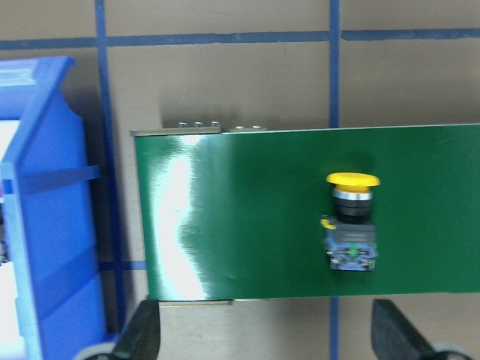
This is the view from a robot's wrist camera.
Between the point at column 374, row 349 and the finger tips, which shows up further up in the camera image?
the finger tips

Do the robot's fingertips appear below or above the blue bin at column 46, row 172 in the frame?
below

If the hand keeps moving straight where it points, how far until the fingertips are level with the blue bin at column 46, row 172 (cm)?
~12.1 cm

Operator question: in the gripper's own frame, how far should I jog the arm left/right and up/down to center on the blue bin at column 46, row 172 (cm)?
left 16.9 cm, up 5.1 cm

